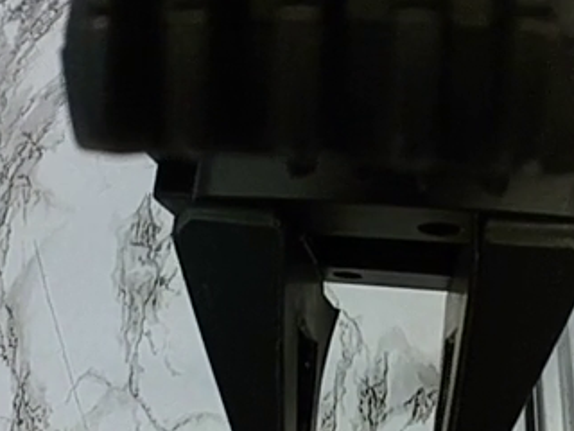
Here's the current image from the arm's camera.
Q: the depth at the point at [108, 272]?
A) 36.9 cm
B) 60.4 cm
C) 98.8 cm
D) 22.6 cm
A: A)
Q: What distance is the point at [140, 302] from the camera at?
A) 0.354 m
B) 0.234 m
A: A)
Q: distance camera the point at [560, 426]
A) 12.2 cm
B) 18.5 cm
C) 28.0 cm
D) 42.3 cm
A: C)
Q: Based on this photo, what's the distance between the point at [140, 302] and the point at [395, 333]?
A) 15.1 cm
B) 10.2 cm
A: A)
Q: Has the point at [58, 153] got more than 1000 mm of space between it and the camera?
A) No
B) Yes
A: A)
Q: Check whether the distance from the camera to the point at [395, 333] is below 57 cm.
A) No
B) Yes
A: B)
